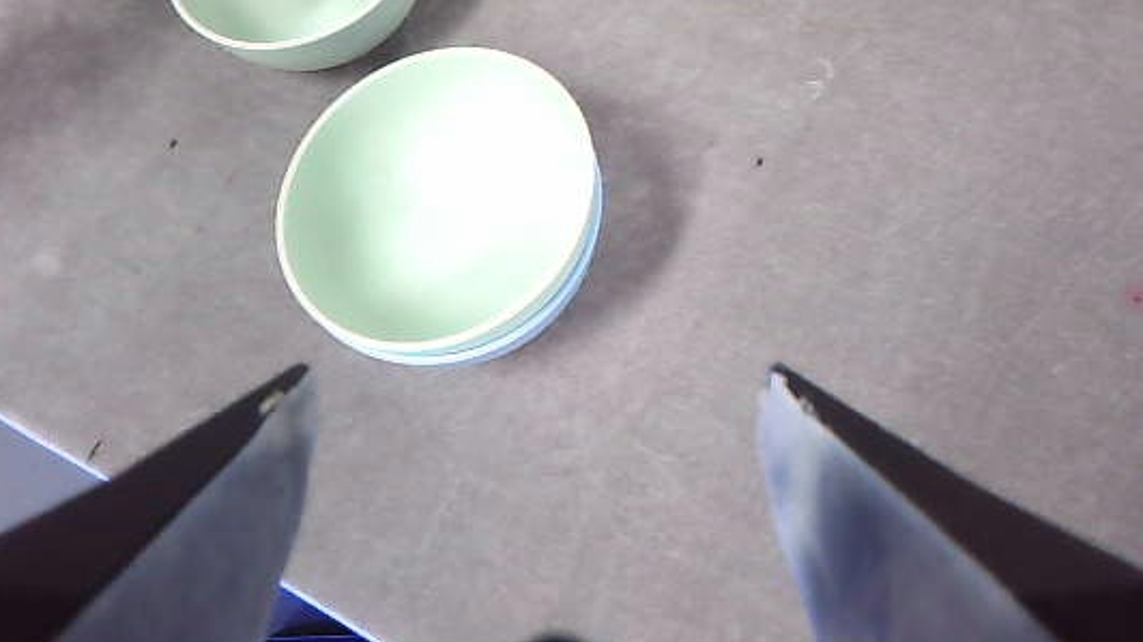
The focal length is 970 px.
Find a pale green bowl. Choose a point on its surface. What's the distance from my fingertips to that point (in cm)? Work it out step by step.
Where the fingertips would meet: pixel (540, 389), depth ~ 13.4 cm
Pale green bowl: pixel (435, 200), depth ~ 45.5 cm
Ahead = object depth - fingertip depth = 45.5 - 13.4 = 32.1 cm
Right of the fingertips ~ -5.0 cm
Down from the fingertips ~ -2.7 cm
Distance = sqrt(ahead**2 + right**2 + down**2) = sqrt(32.1**2 + (-5.0)**2 + (-2.7)**2) = 32.6 cm
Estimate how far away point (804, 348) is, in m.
0.403
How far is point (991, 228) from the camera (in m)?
0.410
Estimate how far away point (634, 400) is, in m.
0.408
